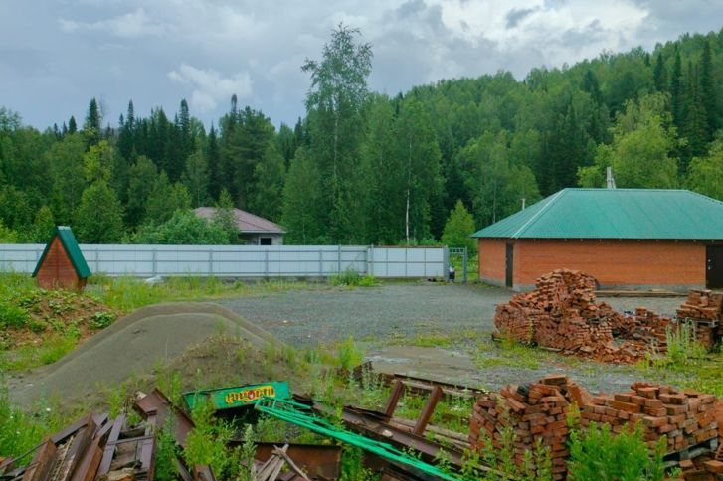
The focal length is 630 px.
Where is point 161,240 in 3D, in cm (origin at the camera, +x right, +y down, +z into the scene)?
(-1199, 4, 3851)

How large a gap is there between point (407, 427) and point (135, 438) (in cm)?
311

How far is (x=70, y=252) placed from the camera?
20.0 metres

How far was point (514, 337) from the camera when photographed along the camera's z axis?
15585mm

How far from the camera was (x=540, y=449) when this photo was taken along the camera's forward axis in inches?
230

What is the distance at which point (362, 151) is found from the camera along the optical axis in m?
41.6

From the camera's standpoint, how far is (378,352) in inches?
565

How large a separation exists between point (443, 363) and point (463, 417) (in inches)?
185

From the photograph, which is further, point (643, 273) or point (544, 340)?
point (643, 273)

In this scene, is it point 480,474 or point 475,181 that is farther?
point 475,181

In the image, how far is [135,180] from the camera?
7057cm

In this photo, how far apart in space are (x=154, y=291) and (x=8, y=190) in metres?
42.9

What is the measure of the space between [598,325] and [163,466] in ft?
40.3

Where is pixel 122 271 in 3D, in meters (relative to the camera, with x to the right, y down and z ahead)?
(-12.53, 1.66, 33.74)

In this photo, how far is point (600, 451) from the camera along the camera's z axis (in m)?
4.73

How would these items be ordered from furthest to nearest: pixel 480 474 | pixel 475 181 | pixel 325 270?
1. pixel 475 181
2. pixel 325 270
3. pixel 480 474

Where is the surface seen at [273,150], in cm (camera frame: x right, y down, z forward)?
(-975, -1005, 7153)

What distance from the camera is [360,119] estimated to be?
134ft

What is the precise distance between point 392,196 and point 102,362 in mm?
38629

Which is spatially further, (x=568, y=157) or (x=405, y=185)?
(x=568, y=157)

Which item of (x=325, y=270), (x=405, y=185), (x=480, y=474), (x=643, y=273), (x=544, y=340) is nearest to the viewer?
(x=480, y=474)

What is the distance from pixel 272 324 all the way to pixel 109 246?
18.7 meters

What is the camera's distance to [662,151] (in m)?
51.4
